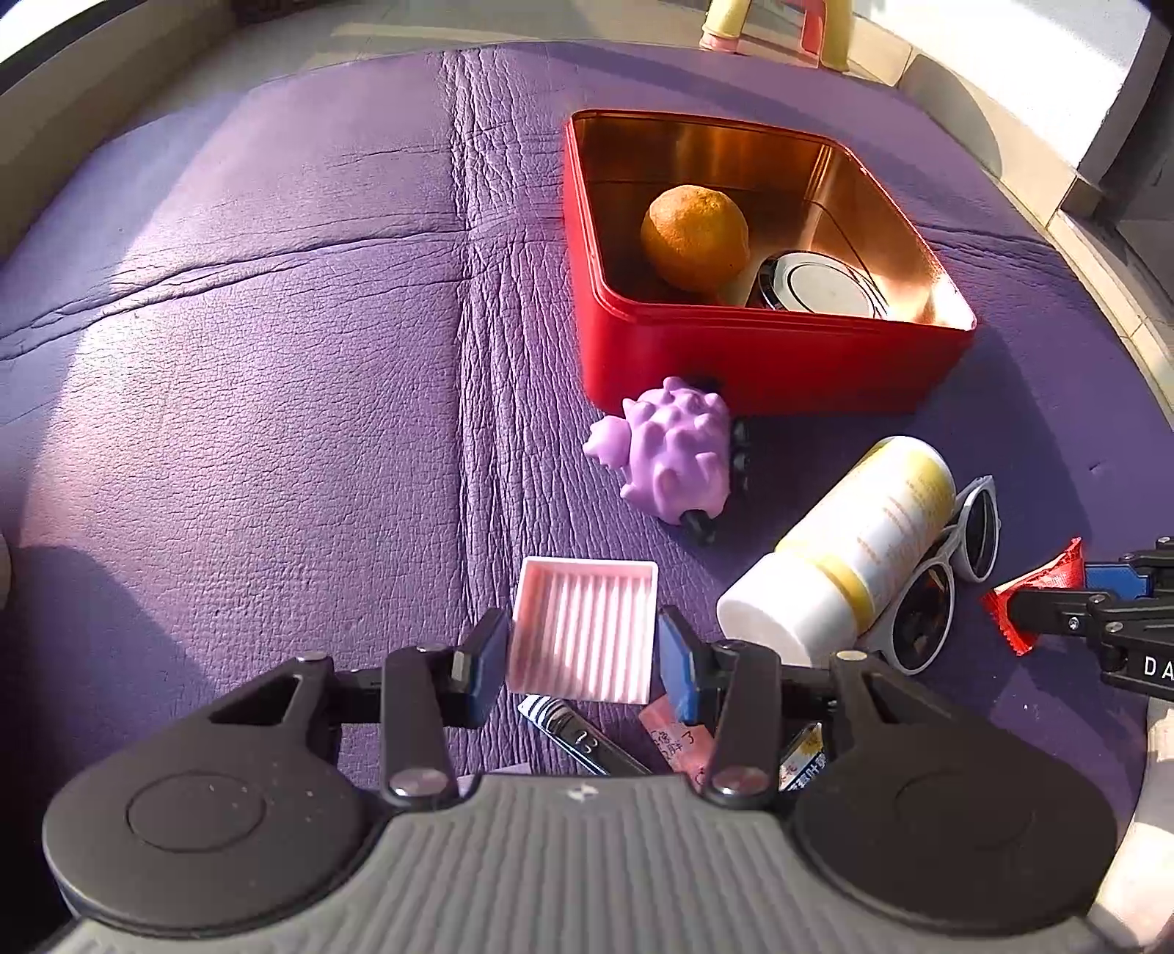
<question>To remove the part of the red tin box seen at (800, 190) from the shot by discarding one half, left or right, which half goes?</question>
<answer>right</answer>
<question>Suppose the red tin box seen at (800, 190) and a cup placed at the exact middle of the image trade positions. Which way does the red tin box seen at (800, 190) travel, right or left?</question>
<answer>left</answer>
